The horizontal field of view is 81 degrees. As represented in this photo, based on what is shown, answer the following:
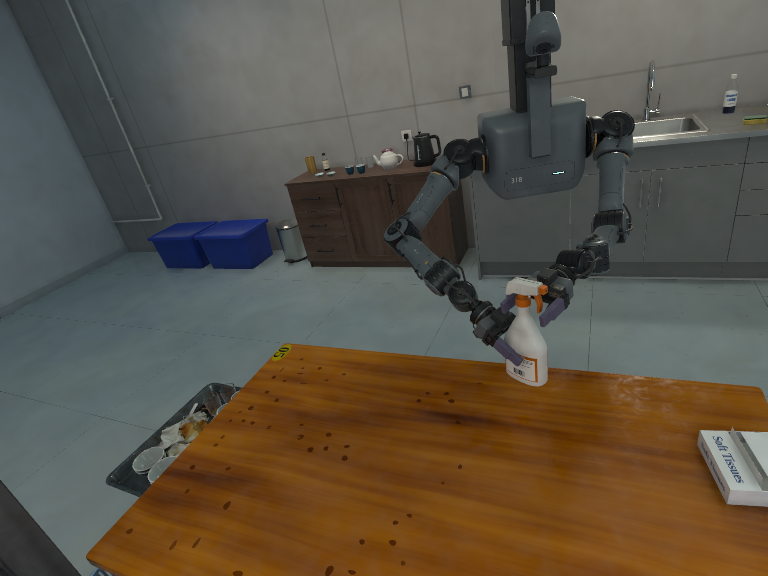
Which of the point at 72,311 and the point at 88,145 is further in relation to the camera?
the point at 88,145

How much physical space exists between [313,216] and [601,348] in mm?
2447

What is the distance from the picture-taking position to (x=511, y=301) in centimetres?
103.4

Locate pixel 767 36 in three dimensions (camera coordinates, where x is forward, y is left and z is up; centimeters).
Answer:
(251.9, -216.2, 141.8)

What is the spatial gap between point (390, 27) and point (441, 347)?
232.8 cm

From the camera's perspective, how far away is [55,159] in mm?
4875

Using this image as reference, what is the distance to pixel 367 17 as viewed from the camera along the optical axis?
3.257 metres

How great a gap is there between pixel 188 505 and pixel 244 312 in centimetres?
262.3

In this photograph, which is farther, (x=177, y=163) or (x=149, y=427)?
(x=177, y=163)

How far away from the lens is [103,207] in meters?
5.368

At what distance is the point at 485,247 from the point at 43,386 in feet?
10.671

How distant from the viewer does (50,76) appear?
185.17 inches

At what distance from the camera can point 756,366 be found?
2084 millimetres

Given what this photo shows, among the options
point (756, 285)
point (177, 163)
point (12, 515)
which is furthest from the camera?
point (177, 163)

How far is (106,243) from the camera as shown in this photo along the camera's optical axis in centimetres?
541.3

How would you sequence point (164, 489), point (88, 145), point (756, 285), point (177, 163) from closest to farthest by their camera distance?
1. point (164, 489)
2. point (756, 285)
3. point (177, 163)
4. point (88, 145)

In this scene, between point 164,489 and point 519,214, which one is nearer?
point 164,489

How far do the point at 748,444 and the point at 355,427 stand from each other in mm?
841

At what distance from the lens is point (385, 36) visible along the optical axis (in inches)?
128.91

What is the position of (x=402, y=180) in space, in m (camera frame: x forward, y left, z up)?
(3.338, -0.138, 0.803)

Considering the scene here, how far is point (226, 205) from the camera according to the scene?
466.6cm

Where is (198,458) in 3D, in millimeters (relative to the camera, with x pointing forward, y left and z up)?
(1173, 487, -447)

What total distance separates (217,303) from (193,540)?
3.052 meters
